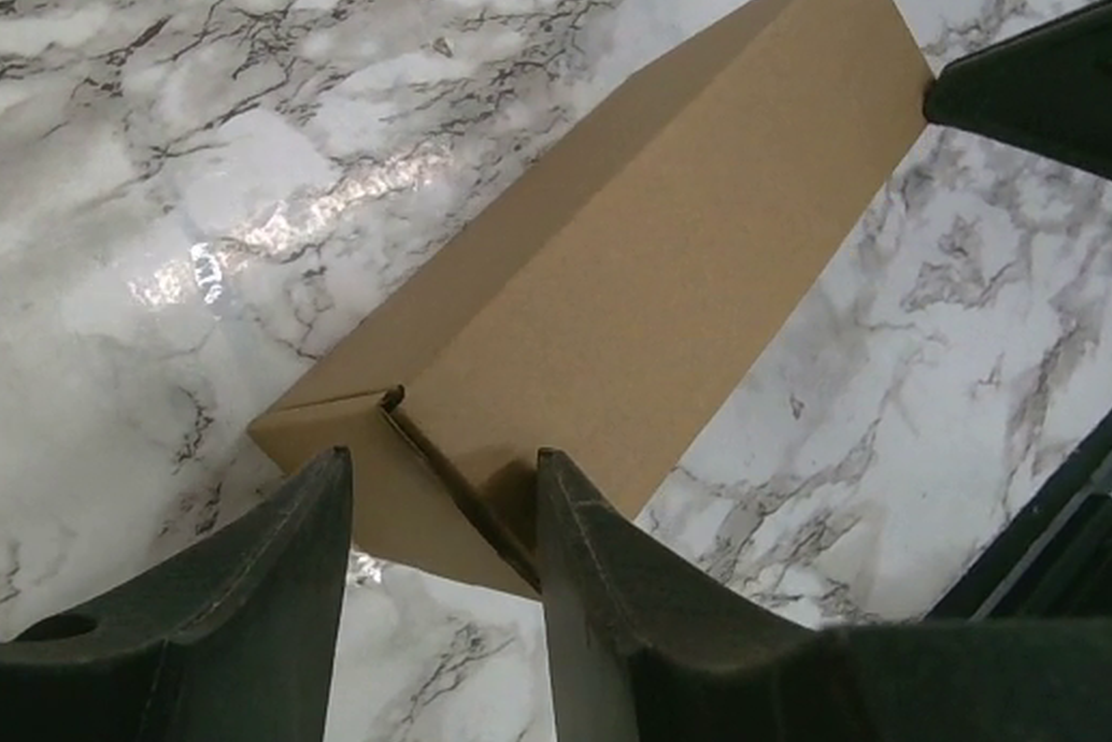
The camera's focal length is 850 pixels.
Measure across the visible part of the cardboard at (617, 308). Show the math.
Real size ≈ 19.3 cm
Opposite edges: (360, 544), (912, 38)
Size in pixels = √((912 − 360)² + (544 − 38)²) = 749 px
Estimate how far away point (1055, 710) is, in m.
0.03
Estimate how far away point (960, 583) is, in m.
0.36
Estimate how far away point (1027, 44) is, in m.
0.20
